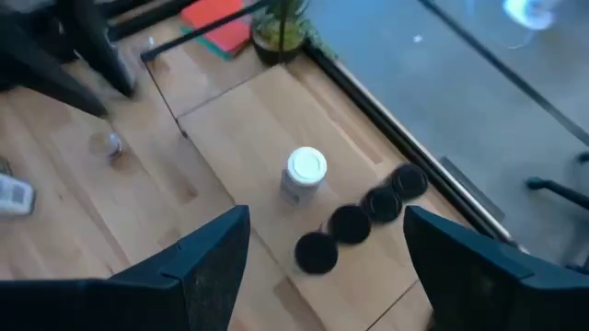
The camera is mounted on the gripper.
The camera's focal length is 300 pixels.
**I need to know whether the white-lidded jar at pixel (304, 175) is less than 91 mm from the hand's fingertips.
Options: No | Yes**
No

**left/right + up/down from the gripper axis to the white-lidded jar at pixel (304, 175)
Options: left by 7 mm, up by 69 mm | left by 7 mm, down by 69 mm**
left by 7 mm, down by 69 mm

